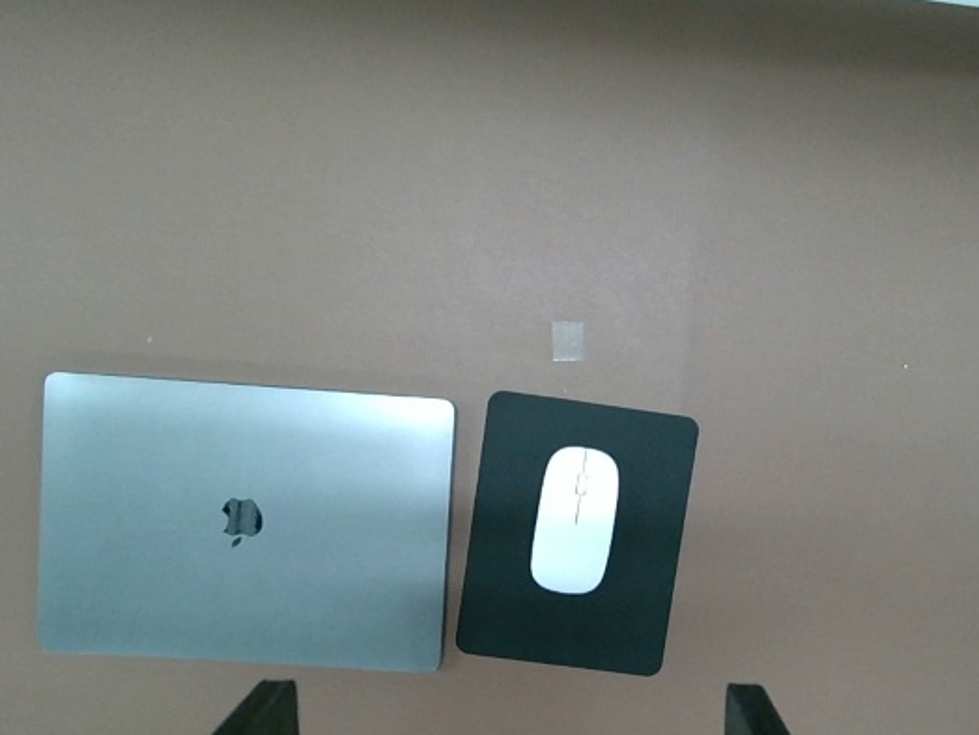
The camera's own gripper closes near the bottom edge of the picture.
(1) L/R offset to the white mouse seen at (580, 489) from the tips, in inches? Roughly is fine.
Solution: Something like 1 inch right.
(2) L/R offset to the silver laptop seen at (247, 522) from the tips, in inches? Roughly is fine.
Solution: Something like 9 inches left.
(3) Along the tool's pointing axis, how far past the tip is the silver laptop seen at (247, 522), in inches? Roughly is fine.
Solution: About 15 inches, forward only.
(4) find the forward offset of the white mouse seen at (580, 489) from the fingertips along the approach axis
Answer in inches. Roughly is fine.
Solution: It's 16 inches.
